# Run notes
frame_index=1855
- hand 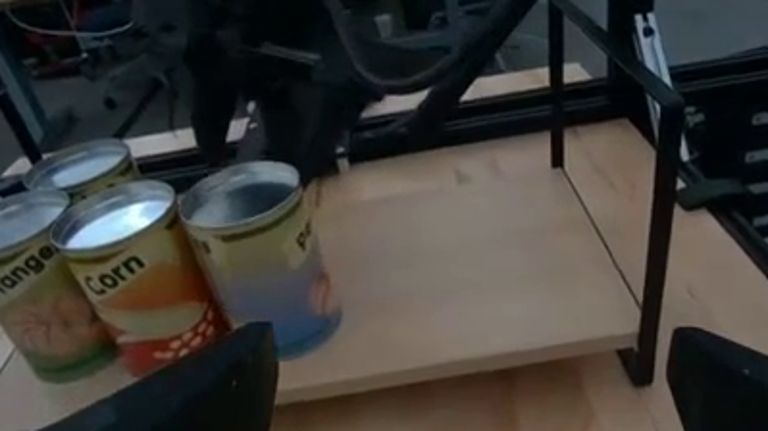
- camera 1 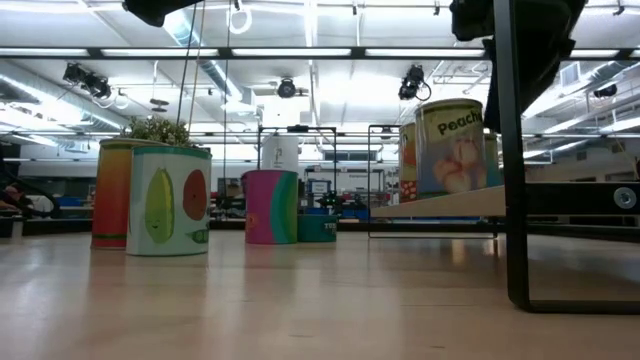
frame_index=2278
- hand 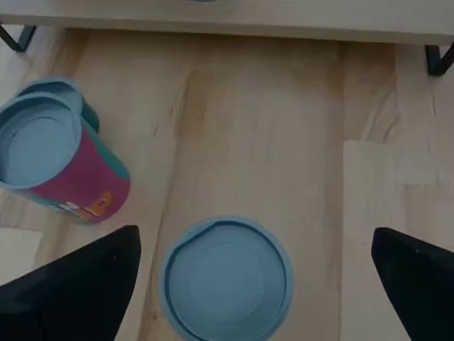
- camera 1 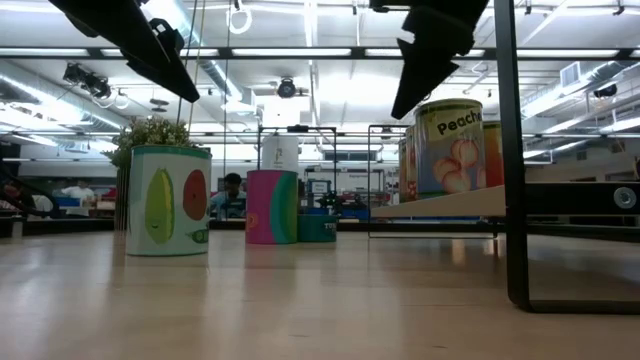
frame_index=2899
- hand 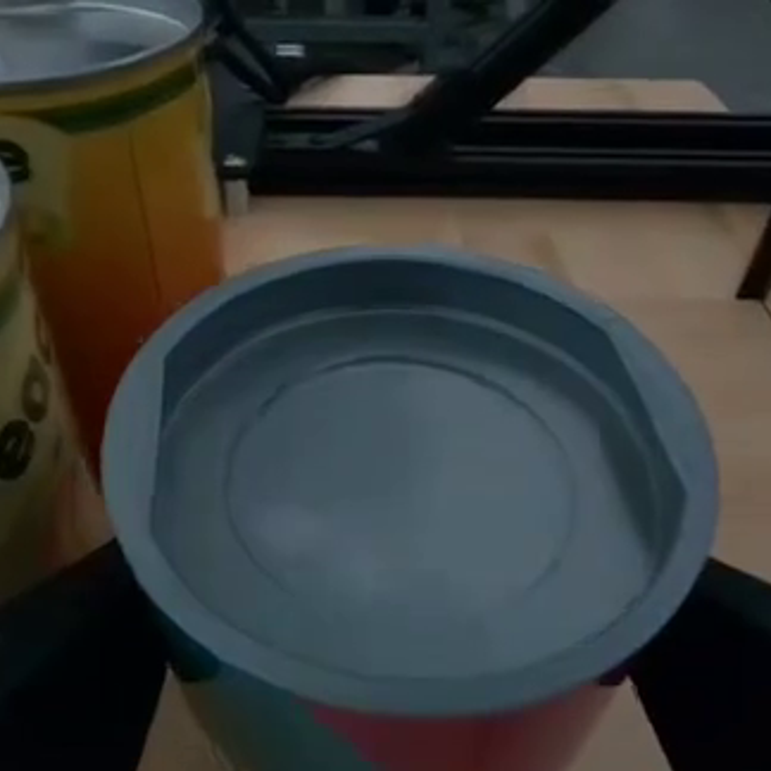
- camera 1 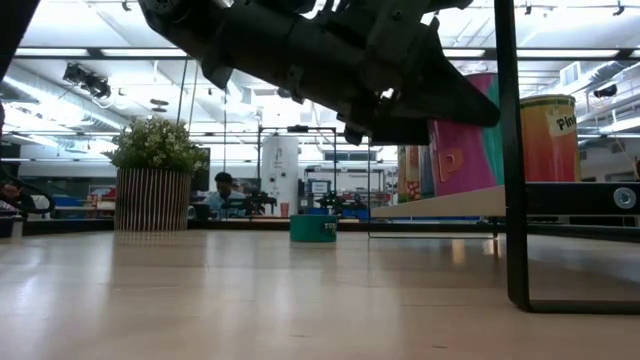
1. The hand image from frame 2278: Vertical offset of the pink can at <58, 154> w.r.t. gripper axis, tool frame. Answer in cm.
Up: 0.7 cm.
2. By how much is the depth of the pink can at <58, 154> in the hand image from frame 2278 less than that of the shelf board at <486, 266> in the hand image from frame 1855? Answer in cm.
21.9 cm.
